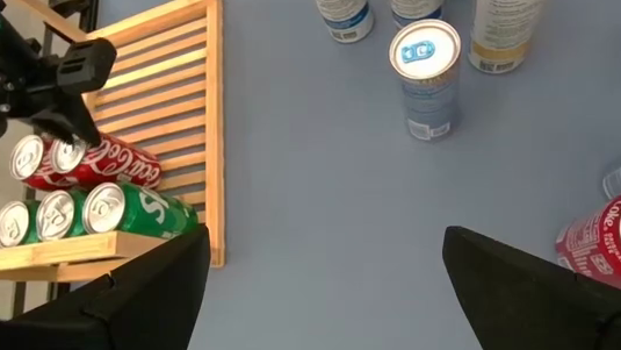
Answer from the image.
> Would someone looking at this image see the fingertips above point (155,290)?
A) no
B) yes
B
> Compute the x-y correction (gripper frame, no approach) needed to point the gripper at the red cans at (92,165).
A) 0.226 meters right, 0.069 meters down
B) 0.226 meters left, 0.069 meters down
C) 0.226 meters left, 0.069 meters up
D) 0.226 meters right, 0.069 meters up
B
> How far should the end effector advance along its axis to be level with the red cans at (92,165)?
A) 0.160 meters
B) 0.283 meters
B
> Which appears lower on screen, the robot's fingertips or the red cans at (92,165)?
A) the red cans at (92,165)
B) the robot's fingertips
B
